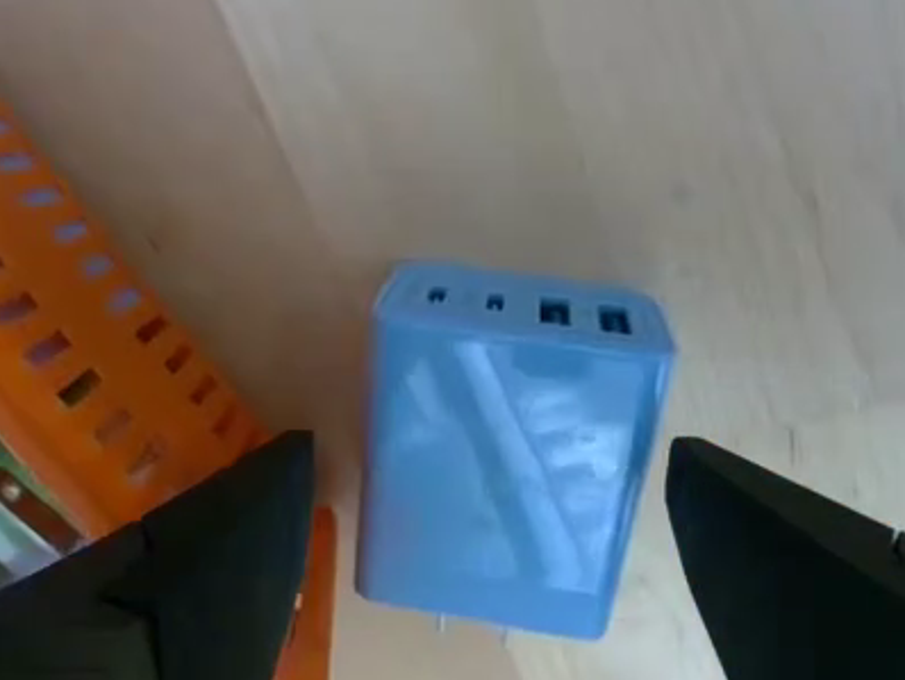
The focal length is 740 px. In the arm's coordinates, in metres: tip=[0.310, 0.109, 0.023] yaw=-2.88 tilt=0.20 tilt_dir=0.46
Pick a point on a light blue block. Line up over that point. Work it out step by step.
Light blue block: at (517, 455)
Spot straight below the gripper: (492, 448)
Offset right in the image ≈ 0.004 m
Offset up in the image ≈ -0.001 m
Image right, in the arm's axes = (cos(yaw), sin(yaw)) = (cos(-2.88), sin(-2.88)) = (-0.966, -0.259)
Image up, in the arm's axes = (-sin(yaw), cos(yaw)) = (0.259, -0.966)
Move = offset right × image right + offset up × image up = 0.004 × (-0.966, -0.259) + (-0.001) × (0.259, -0.966) = (-0.004, 0.000) m
Goal = tip + move = (0.310, 0.109) + (-0.004, 0.000) = (0.306, 0.109) m
Distance to move = √((-0.004)² + 0.000²) = 0.004 m
Lined up already (within 0.02 m)? 0.004 < 0.02, so yes
